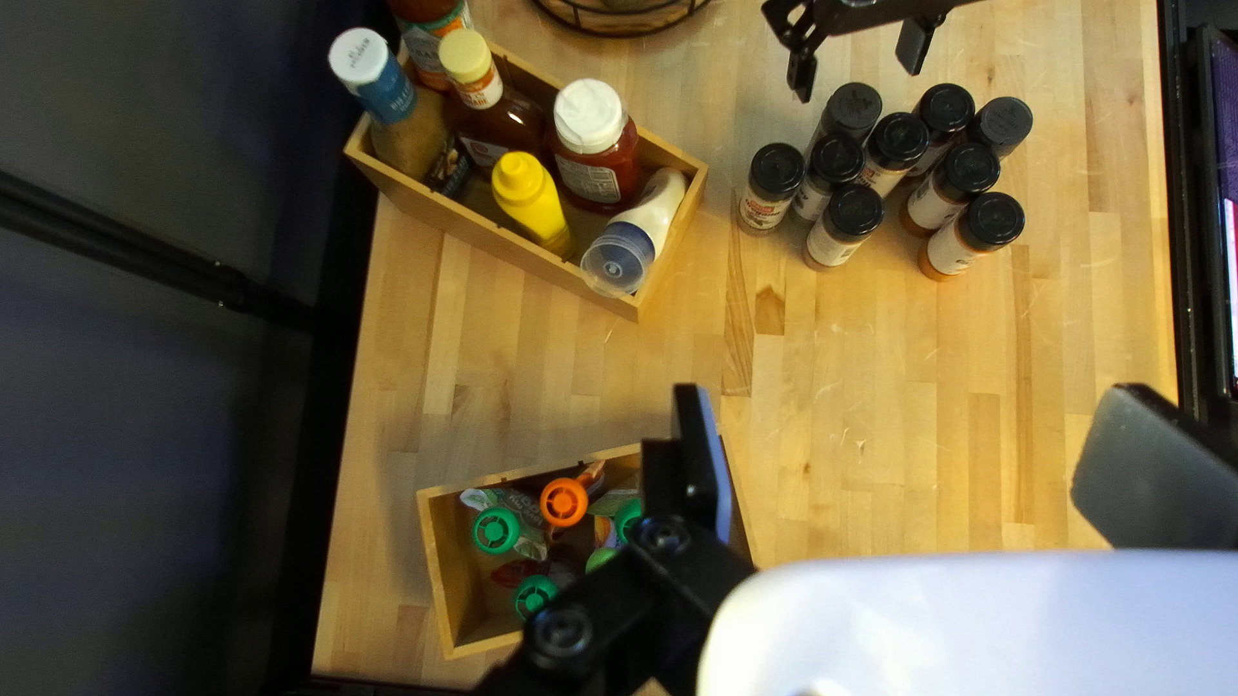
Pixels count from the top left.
The physical width of the yellow squeeze bottle comes out to 1.6 inches.
The distance from the camera to the yellow squeeze bottle is 20.6 inches.
